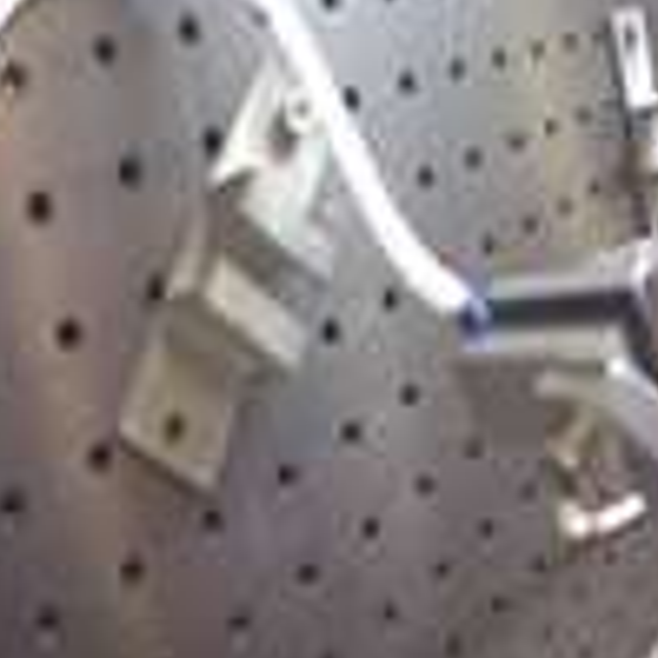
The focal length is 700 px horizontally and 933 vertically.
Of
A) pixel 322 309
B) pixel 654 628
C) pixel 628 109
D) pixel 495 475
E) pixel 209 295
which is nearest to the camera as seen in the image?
pixel 209 295

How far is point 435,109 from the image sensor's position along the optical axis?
0.23m

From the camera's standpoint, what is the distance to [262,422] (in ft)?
0.65

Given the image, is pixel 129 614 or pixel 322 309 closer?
pixel 129 614

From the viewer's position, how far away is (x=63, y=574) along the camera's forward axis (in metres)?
0.16

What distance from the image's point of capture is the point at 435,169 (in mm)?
235

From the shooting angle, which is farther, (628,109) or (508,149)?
(628,109)

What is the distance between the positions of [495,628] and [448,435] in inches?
2.55

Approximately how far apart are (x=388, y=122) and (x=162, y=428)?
0.10 metres

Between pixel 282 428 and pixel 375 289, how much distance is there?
4.6 cm

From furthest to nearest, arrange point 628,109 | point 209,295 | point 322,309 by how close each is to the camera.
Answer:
point 628,109, point 322,309, point 209,295

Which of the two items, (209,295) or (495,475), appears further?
(495,475)

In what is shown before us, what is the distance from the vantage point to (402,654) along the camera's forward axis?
22.7 cm

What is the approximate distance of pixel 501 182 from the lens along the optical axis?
255mm

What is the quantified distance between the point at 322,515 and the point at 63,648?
82 millimetres

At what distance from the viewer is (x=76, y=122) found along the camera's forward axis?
166 mm

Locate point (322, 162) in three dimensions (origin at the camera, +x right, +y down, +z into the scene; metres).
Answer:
(-0.002, -0.037, 0.204)

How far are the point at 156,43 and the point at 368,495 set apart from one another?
12.1cm

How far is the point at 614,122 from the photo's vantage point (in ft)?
0.99

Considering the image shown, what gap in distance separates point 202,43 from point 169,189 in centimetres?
3.3

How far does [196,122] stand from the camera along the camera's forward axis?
0.18m

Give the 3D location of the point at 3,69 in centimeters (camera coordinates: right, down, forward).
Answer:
(-8.0, -4.8, 15.5)

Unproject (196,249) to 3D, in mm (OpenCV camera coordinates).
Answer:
(-35, -16, 180)
